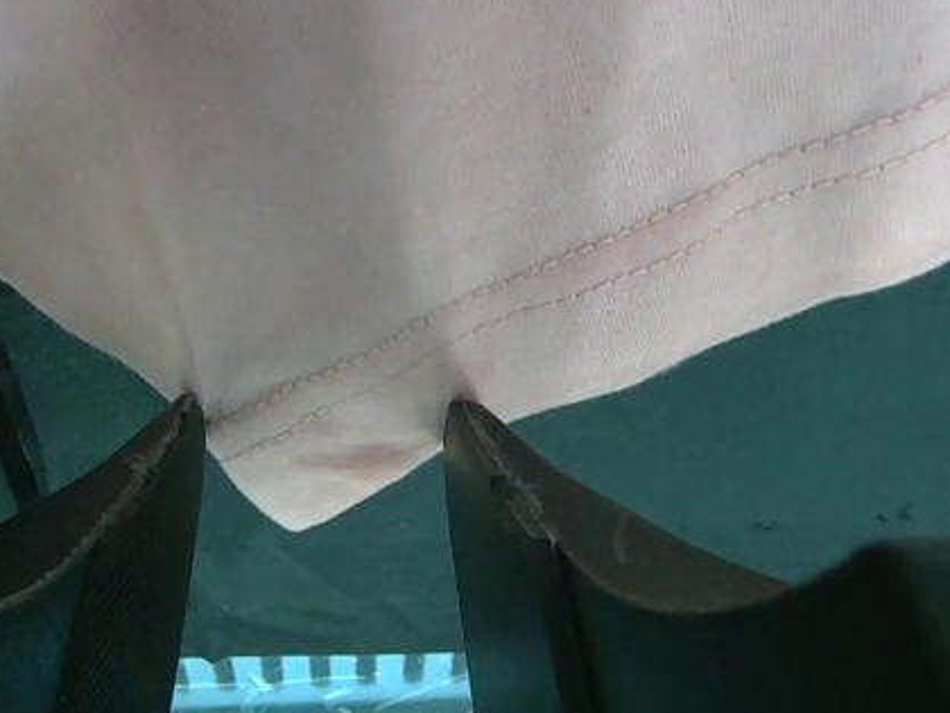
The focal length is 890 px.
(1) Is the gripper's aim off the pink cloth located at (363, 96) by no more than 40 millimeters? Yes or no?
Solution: no
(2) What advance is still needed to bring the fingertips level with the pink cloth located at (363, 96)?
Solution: 15 millimeters
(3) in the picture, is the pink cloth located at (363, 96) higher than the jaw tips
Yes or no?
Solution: yes
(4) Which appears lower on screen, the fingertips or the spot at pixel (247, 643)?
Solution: the spot at pixel (247, 643)
